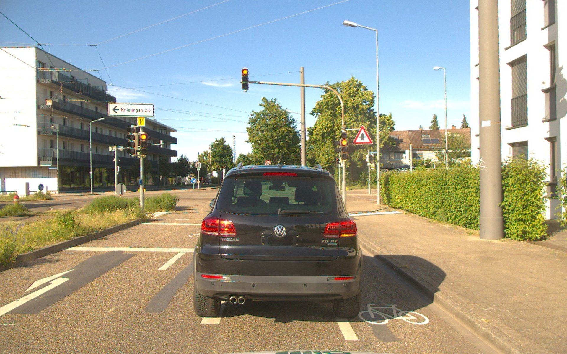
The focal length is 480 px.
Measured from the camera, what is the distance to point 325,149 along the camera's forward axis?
4965 centimetres

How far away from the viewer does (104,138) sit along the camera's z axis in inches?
2780

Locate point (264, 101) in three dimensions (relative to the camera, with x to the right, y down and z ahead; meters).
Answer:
(-3.44, -10.01, 69.29)

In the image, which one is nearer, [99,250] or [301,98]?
[99,250]

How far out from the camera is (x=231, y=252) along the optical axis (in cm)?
459

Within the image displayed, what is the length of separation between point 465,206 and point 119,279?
9601 millimetres

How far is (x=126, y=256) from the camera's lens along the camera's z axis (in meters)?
9.22

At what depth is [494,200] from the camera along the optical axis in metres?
10.7

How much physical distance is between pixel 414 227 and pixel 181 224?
24.1 feet

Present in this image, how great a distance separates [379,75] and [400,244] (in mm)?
14778

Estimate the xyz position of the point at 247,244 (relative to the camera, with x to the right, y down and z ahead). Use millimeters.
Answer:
(-402, 665, 4749)

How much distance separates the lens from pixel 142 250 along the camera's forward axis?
1005cm

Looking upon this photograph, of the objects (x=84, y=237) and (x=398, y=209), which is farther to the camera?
(x=398, y=209)

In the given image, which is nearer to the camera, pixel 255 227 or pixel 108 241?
pixel 255 227

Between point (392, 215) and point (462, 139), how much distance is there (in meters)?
47.8

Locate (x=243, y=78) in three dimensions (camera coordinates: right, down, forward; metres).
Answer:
(-1.81, -3.71, 19.32)

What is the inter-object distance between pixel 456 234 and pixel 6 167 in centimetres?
5745

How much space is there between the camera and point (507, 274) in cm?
693

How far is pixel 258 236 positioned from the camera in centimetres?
471

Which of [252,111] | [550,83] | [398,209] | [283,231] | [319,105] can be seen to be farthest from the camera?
[252,111]

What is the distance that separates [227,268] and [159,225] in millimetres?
11245

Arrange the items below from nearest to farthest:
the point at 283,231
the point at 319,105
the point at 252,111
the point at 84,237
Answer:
the point at 283,231, the point at 84,237, the point at 319,105, the point at 252,111

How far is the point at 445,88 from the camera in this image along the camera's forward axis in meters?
31.6
